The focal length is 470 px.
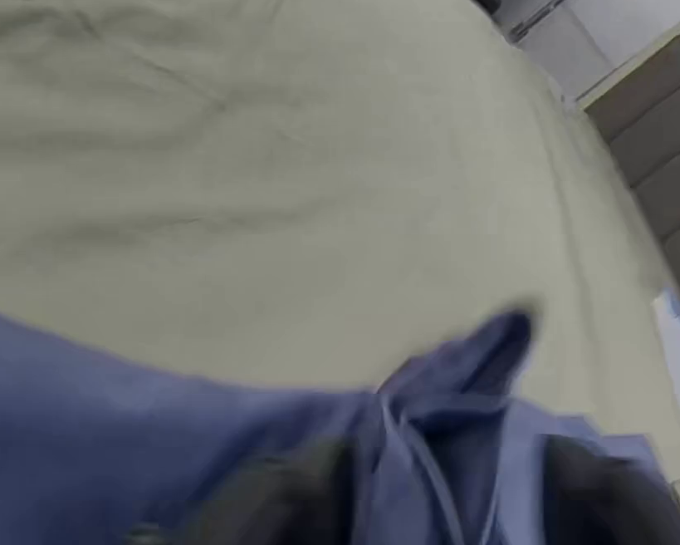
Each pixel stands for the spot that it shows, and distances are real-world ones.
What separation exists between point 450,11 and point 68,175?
716 mm

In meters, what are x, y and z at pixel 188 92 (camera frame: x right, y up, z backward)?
(-0.079, 0.087, -0.220)

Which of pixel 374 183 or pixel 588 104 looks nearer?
pixel 374 183

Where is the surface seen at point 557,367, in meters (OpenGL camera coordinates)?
(0.160, -0.074, -0.323)

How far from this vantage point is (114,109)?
187 mm

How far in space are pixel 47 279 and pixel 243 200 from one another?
9.7 centimetres

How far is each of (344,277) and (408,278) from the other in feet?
0.157

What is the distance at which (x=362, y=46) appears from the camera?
37.8 cm

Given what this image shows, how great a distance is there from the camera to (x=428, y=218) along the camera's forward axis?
1.005 feet

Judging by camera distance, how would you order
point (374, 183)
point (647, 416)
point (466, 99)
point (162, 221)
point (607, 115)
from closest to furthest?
1. point (162, 221)
2. point (374, 183)
3. point (647, 416)
4. point (466, 99)
5. point (607, 115)

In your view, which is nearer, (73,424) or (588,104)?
(73,424)

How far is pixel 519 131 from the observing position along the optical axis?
0.557m

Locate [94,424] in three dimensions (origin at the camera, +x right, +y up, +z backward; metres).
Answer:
(-0.061, -0.036, -0.103)

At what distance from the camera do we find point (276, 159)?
240 mm

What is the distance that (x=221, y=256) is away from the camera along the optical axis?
0.626 ft

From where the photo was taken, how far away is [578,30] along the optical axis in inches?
101.43

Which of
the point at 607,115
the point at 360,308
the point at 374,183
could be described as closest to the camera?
the point at 360,308

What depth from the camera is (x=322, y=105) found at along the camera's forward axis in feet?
0.957

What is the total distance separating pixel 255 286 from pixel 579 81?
9.708 feet

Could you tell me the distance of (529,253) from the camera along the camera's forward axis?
0.387m

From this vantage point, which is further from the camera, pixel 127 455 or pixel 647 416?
pixel 647 416

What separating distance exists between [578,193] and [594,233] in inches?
2.81

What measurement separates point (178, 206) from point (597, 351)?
1.219 ft
